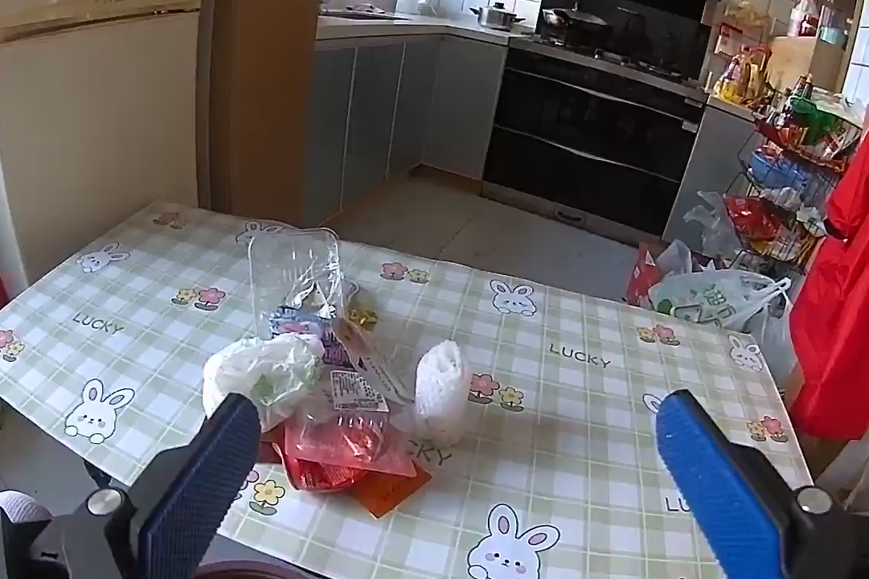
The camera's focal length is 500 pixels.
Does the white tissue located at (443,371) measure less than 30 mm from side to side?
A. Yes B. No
B
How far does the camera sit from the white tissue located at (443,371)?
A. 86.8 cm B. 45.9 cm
B
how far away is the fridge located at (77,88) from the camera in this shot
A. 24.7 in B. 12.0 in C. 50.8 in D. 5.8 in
A
